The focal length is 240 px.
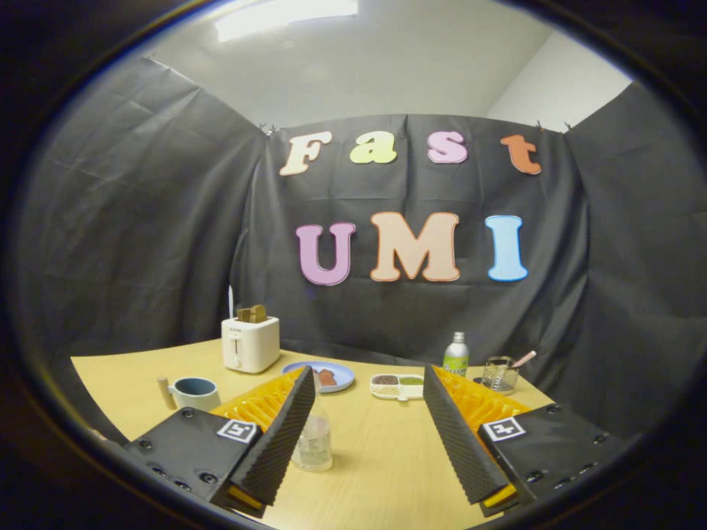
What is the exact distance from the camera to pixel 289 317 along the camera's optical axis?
1.087 metres

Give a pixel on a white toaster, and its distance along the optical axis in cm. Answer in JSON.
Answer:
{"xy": [251, 342], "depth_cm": 59.6}

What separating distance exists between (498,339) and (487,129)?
1.147 m

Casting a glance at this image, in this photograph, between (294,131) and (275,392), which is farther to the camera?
(294,131)

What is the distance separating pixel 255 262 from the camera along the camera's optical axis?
1.183m

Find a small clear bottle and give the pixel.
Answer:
(315, 440)

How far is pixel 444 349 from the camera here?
0.832 m

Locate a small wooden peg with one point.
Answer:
(163, 390)

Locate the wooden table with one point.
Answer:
(378, 457)

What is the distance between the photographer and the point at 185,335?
0.859 meters

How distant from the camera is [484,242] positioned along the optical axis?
84.3 cm

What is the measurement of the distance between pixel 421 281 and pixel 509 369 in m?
0.521

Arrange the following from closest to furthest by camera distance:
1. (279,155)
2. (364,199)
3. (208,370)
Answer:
(208,370) < (364,199) < (279,155)

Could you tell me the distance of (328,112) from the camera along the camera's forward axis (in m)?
1.286

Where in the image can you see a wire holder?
(500, 376)

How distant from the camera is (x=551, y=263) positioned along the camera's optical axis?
26.23 inches

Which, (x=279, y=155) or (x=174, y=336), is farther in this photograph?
(x=279, y=155)

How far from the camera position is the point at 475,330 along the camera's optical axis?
802mm

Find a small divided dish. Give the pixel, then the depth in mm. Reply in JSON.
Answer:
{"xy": [399, 385], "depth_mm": 556}

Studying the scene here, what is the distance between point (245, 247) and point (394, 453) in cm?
124.6

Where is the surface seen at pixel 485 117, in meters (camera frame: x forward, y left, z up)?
(0.978, -0.727, 1.001)

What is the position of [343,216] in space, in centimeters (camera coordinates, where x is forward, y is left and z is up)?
(107.0, 4.7, 24.9)

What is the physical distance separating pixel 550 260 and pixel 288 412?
953mm
